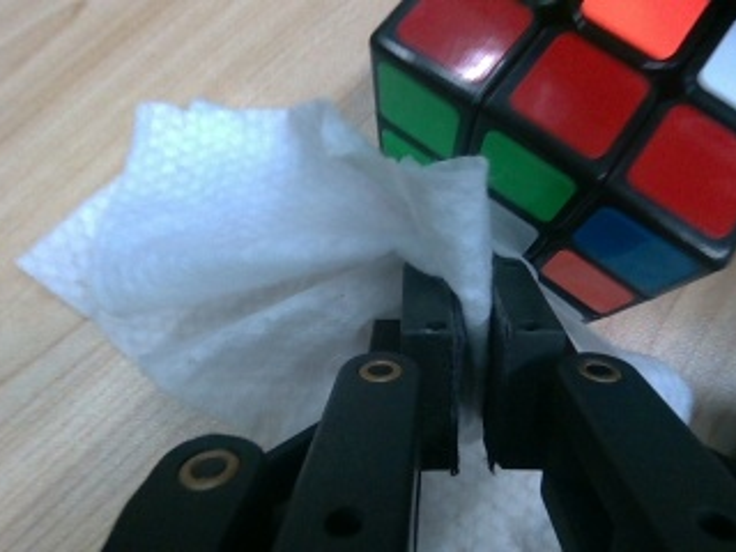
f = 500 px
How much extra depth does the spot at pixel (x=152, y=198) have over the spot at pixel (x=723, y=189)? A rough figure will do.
About 6 centimetres.

